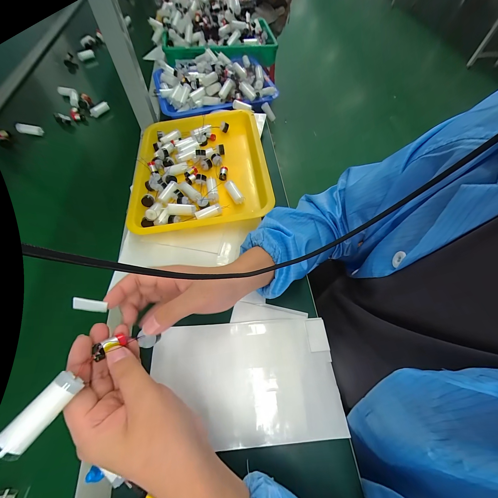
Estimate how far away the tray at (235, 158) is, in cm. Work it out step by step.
Edge pixels: (125, 220), (274, 195)
Real size ≈ 31.8 cm
Size in the image = √((274 - 125)² + (220 - 195)²) = 151 px
Focal length ≈ 220 px
Depth = focal length × real size / size in the image = 220 × 31.8 / 151 = 46.3 cm
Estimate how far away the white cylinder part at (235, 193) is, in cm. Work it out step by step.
Edge pixels: (226, 181), (241, 203)
Real size ≈ 5.1 cm
Size in the image = √((241 - 226)² + (203 - 181)²) = 27 px
Depth = focal length × real size / size in the image = 220 × 5.1 / 27 = 41.6 cm
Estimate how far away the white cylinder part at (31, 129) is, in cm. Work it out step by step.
Edge pixels: (14, 127), (44, 132)
Real size ≈ 7.7 cm
Size in the image = √((44 - 14)² + (132 - 127)²) = 30 px
Depth = focal length × real size / size in the image = 220 × 7.7 / 30 = 56.5 cm
